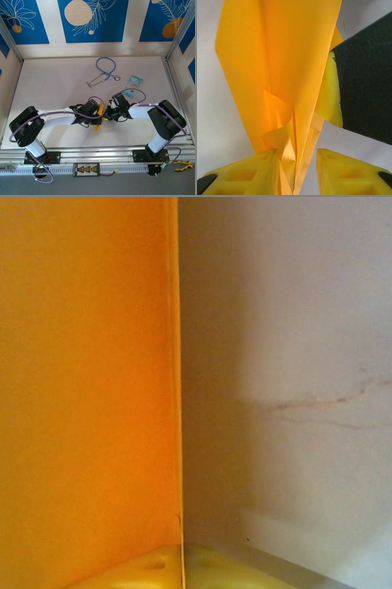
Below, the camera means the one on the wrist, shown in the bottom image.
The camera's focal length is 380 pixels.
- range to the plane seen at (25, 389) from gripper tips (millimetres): 56
